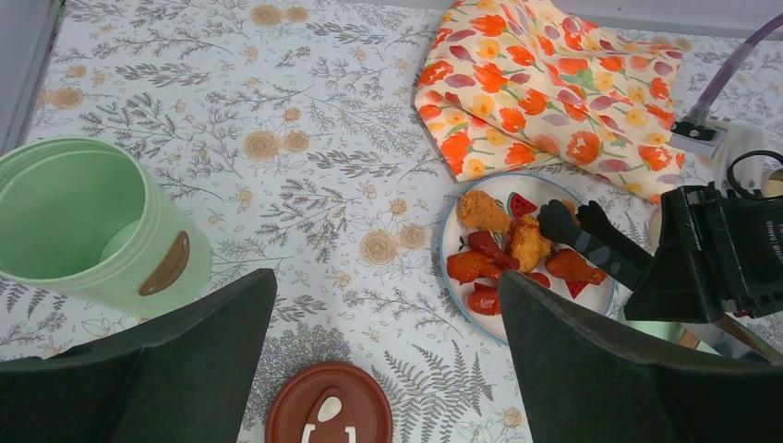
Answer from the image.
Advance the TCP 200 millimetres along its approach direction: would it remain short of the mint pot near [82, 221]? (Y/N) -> N
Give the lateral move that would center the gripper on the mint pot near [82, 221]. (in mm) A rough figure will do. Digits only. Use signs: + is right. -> -273
